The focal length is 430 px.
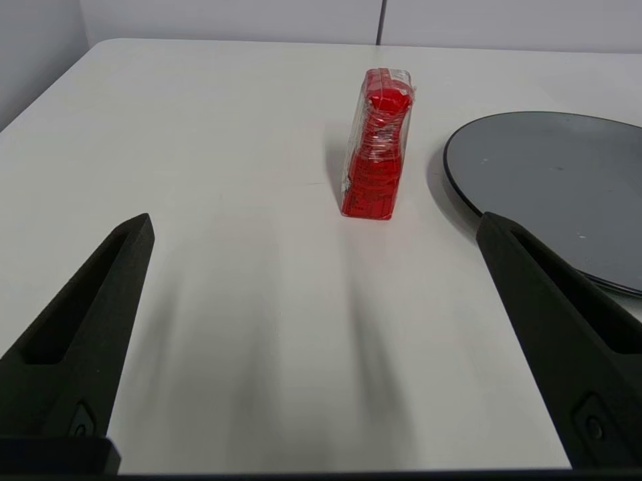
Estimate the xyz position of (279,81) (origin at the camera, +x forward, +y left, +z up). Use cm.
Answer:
(48.0, 4.7, 17.8)

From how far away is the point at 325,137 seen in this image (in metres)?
0.385

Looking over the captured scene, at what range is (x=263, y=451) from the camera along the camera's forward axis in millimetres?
176

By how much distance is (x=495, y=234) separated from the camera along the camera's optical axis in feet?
0.382

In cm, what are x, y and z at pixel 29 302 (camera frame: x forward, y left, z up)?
(22.2, 15.9, -3.4)

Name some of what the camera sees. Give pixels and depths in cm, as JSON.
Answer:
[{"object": "milk", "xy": [377, 143], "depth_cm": 26.5}]

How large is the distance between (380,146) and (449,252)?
8.0 centimetres

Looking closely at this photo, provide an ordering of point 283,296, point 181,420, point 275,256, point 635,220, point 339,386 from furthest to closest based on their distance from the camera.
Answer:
point 635,220 → point 275,256 → point 283,296 → point 339,386 → point 181,420

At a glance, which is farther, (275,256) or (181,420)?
(275,256)

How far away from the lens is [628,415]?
0.073 metres

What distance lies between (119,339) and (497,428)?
17.0cm

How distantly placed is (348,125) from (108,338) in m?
0.353

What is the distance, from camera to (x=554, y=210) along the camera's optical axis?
0.316 meters

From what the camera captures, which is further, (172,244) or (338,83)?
(338,83)

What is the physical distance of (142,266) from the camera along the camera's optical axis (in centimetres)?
10.8

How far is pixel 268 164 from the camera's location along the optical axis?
1.133ft

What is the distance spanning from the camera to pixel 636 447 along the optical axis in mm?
71

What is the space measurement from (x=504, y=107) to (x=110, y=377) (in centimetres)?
47.0
